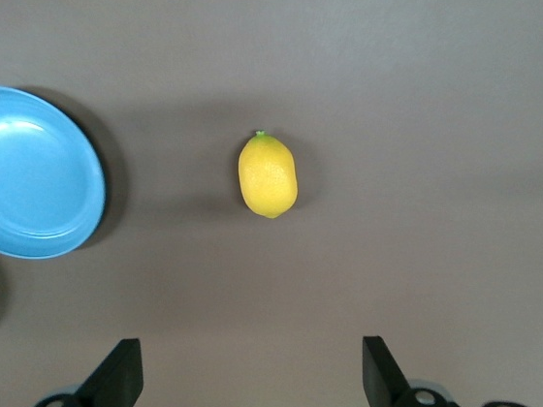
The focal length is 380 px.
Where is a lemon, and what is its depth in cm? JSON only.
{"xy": [268, 177], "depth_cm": 37.3}
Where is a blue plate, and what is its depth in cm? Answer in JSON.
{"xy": [35, 182], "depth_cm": 43.3}
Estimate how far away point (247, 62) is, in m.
0.39
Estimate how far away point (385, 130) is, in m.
0.41
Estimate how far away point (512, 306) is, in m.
0.48
